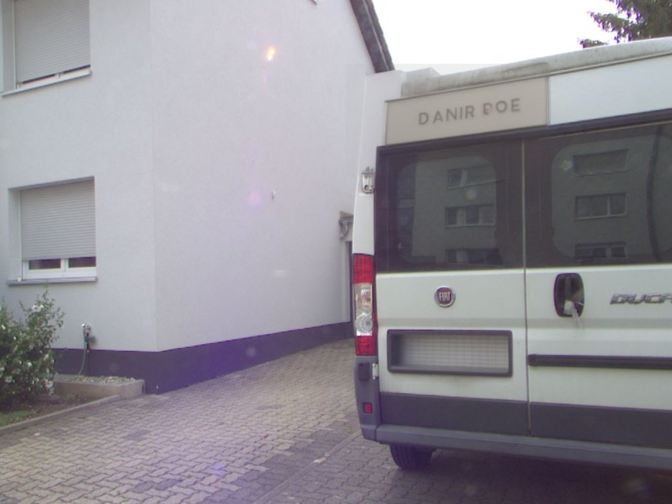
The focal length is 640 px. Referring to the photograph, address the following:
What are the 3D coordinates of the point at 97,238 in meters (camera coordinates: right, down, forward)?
(-3.14, -0.17, 8.15)

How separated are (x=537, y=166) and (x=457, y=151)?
0.44 meters

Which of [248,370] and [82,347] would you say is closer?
[82,347]

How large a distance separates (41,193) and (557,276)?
7.50 meters

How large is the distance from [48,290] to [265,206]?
4328 millimetres

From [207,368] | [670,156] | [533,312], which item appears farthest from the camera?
[207,368]

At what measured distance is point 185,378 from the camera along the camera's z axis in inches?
323

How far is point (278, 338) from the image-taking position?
10.8 m

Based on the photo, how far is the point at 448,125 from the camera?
13.0ft

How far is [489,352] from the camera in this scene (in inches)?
148

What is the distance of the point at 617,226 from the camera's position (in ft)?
11.8

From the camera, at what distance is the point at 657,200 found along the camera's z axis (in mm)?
3450

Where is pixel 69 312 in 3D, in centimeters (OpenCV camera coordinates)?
(-361, 78, 829)

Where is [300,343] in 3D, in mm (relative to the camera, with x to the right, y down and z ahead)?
(-668, 1597, 11680)

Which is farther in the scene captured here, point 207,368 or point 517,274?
point 207,368

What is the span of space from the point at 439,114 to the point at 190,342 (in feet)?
17.7

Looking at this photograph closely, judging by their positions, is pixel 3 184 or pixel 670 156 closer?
pixel 670 156

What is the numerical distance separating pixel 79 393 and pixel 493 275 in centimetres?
552

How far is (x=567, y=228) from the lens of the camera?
143 inches

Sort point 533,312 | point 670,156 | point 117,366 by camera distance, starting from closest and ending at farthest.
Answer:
point 670,156 < point 533,312 < point 117,366

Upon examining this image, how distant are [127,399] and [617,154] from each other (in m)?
5.87

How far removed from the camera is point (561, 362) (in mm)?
3588

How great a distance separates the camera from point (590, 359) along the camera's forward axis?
3.59 metres
